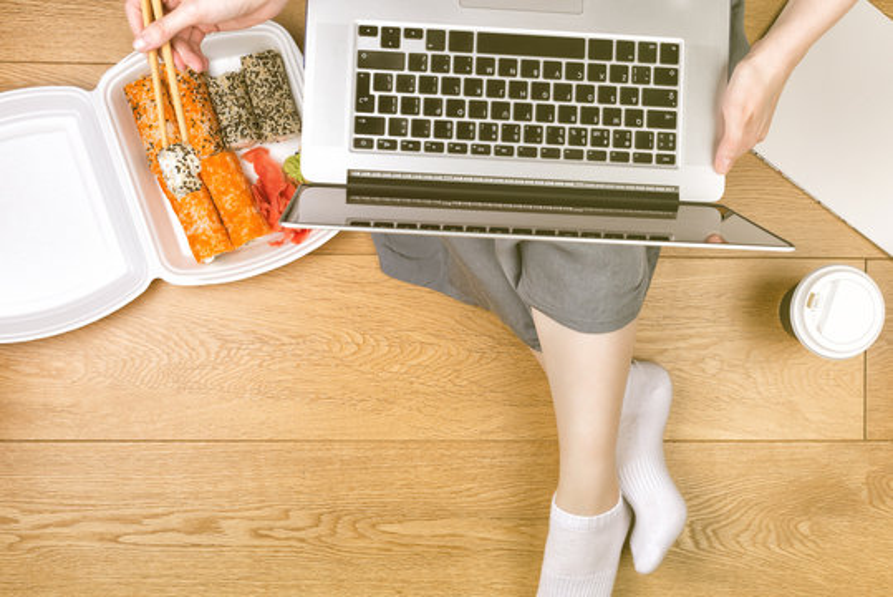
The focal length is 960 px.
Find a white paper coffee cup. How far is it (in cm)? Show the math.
Position in the image: (835, 312)
Edges: (782, 312), (883, 312)
Size in the image = 883 − 782 = 101 px
Actual size ≈ 9.9 cm
Depth = focal length × actual size / size in the image = 960 × 9.9 / 101 = 94.1 cm
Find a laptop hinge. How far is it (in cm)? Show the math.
Position in the image: (507, 194)
Edges: (348, 188), (676, 201)
Size in the image = √((676 − 348)² + (201 − 188)²) = 328 px
Actual size ≈ 25.4 cm
Depth = focal length × actual size / size in the image = 960 × 25.4 / 328 = 74.3 cm
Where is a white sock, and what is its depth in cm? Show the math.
Position in the image: (648, 466)
Edges: (641, 362), (653, 569)
Size in the image = √((653 − 641)² + (569 − 362)²) = 207 px
Actual size ≈ 20.8 cm
Depth = focal length × actual size / size in the image = 960 × 20.8 / 207 = 96.5 cm
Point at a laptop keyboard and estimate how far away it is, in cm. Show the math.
Position in the image: (516, 97)
Edges: (357, 87), (678, 103)
Size in the image = √((678 − 357)² + (103 − 87)²) = 321 px
Actual size ≈ 25.0 cm
Depth = focal length × actual size / size in the image = 960 × 25.0 / 321 = 74.8 cm
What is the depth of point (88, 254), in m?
0.95
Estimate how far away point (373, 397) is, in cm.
99.6
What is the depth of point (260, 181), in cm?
96.0
